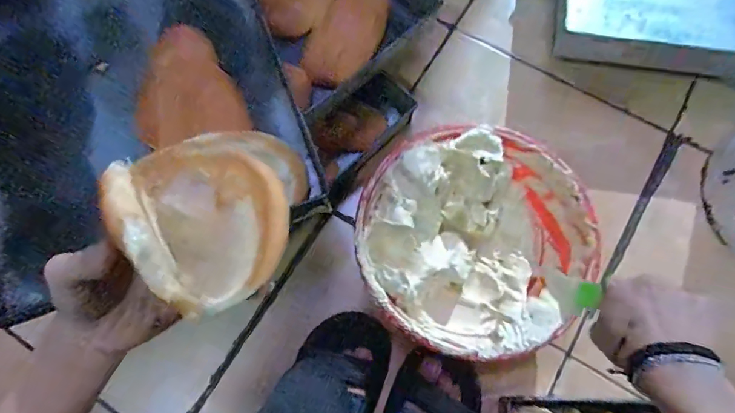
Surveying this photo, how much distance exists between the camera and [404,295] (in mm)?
520

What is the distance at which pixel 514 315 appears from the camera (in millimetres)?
514

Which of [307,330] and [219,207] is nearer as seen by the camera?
[219,207]

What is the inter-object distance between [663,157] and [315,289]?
58.1 cm

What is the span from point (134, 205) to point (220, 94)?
37.2 cm

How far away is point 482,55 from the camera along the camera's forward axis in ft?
2.403

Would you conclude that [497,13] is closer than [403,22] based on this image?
No

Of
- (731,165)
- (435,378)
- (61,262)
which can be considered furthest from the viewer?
(731,165)

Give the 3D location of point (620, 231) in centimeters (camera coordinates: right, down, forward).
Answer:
(38.5, 3.8, 63.9)

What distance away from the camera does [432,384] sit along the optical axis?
539mm

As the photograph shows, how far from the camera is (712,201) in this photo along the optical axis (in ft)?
2.044

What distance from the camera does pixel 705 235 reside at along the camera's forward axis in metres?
0.626

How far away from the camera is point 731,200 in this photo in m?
0.606

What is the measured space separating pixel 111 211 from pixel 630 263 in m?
0.666

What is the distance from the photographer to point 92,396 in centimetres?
30.5

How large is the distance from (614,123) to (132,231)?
2.356 ft

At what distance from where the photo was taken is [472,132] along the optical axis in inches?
22.63

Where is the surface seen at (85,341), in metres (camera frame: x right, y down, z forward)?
(-0.195, 0.093, 0.290)

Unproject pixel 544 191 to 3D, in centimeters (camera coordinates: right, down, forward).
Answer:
(24.4, -2.0, 58.0)

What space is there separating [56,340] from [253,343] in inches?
13.36

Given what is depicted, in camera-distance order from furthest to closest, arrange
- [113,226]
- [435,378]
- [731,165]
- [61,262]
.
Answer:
[731,165] > [435,378] > [61,262] > [113,226]

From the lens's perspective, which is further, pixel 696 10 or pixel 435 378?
pixel 696 10

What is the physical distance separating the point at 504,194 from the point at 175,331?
1.797ft
